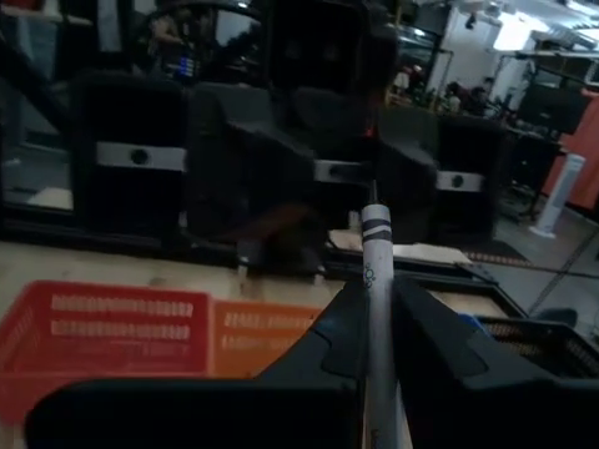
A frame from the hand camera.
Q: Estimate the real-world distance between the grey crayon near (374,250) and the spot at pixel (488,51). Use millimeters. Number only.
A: 5538
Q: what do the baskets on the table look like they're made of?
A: They look like they're made of plastic.
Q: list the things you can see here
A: A whitish crayon-like stick, dark gripper fingers, a red basket, an orange basket, a dark basket, a light tabletop, dark robot equipment and a white upright object on the floor.
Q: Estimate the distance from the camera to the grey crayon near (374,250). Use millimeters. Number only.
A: 107
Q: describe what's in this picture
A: A dim workshop-like room where dark gripper fingers hold a thin whitish stick with dark bands near its tip, above a light table with plastic baskets and dark machinery behind it.
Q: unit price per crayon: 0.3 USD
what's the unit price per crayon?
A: It's 0.3 USD per crayon.
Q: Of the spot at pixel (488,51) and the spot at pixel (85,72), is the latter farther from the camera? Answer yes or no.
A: no
